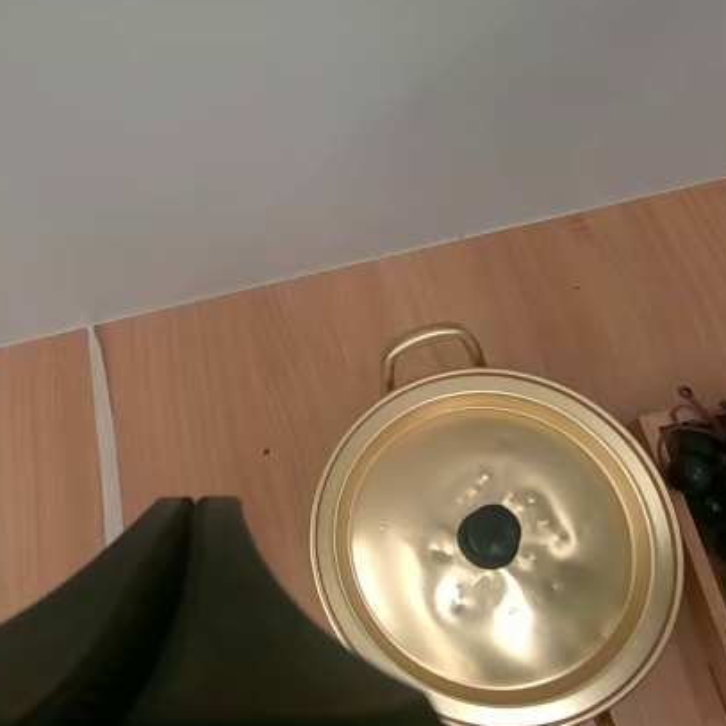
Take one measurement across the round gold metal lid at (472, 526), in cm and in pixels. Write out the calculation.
Actual span ≈ 17.0 cm
Edges: (349, 434), (652, 661)
Span in the image = √((652 − 349)² + (661 − 434)²) = 379 px
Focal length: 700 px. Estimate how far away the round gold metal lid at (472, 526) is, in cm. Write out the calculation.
Depth = focal length × actual span / span in the image = 700 × 17.0 / 379 = 31.4 cm
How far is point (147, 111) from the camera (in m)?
0.317
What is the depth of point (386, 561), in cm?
33.9
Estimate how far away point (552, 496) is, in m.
0.334
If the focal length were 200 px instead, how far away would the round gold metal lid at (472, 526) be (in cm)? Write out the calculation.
Depth = focal length × actual span / span in the image = 200 × 17.0 / 379 = 9.0 cm
